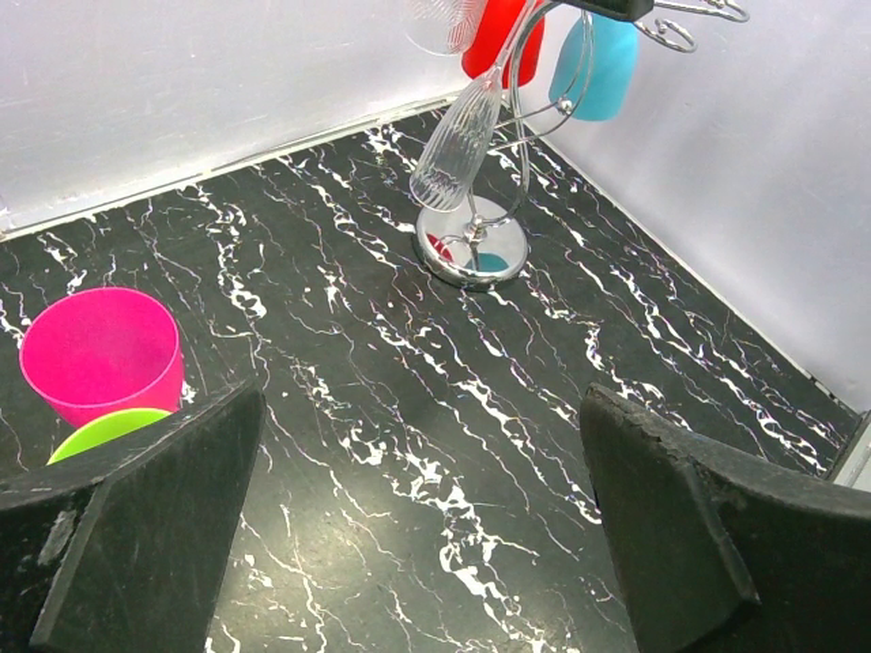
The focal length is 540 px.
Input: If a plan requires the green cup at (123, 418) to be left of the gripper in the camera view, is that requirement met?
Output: yes
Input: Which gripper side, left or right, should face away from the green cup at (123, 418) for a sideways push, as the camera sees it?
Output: right
